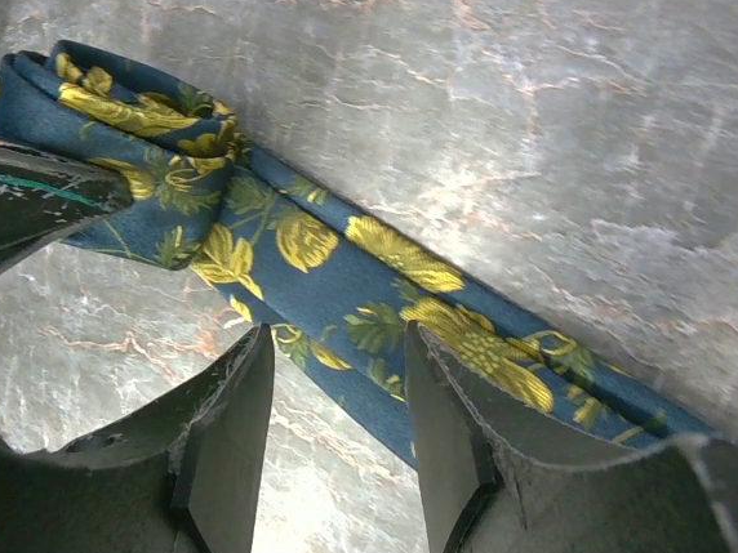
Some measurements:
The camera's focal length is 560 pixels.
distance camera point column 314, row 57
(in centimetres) about 19.2 centimetres
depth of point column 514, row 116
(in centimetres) about 16.3 centimetres
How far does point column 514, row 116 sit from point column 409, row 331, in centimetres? about 7.2 centimetres
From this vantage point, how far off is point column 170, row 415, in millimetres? about 85 millimetres
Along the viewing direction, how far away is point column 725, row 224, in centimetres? about 14.2 centimetres
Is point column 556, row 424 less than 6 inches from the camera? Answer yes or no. yes
